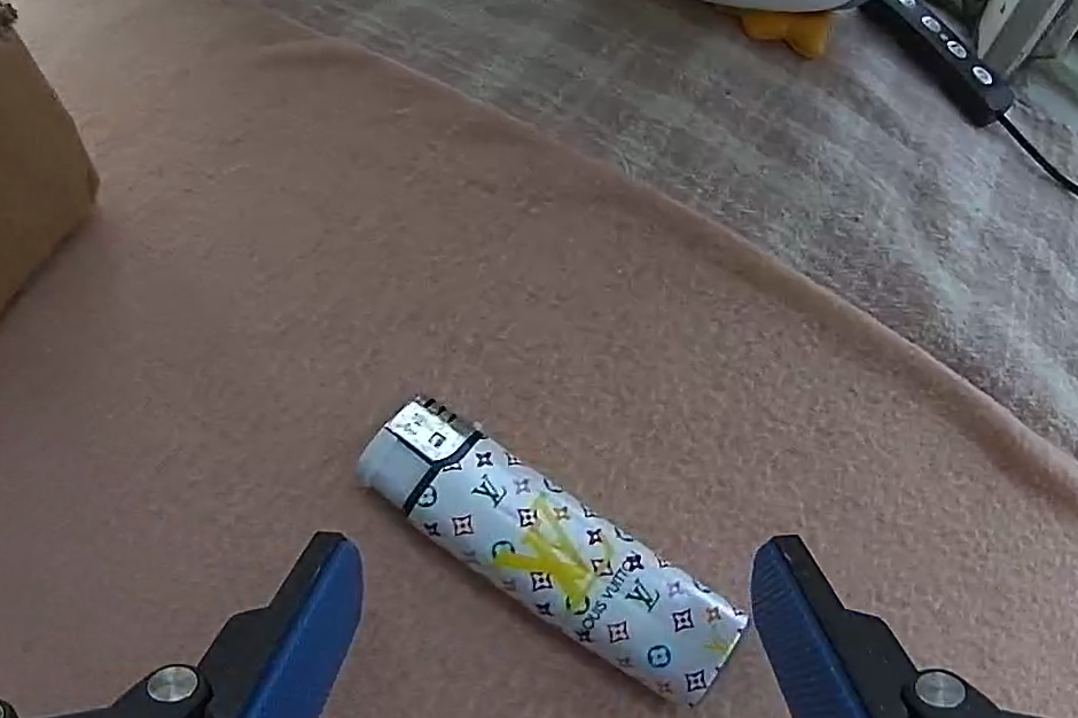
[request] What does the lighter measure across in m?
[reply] 0.022
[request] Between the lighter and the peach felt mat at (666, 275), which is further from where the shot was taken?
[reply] peach felt mat
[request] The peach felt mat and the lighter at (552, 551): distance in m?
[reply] 0.074
